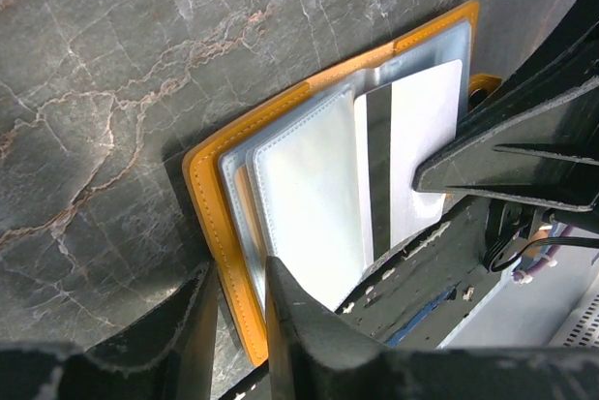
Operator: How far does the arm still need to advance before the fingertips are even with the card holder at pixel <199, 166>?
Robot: about 11 mm
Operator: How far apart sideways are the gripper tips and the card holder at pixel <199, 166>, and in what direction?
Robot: 11 mm left
